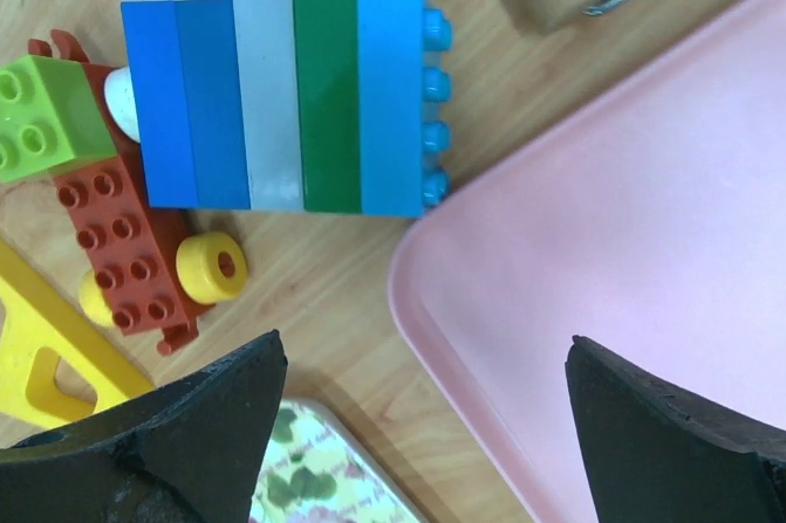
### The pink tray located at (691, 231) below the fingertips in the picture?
No.

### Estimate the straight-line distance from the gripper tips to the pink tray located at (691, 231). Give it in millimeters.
The pink tray located at (691, 231) is 100 millimeters away.

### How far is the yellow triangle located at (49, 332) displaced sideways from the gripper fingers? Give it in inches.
Around 6.5 inches left.

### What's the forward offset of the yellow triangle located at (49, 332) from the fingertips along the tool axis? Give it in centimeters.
Estimated 4.1 centimeters.

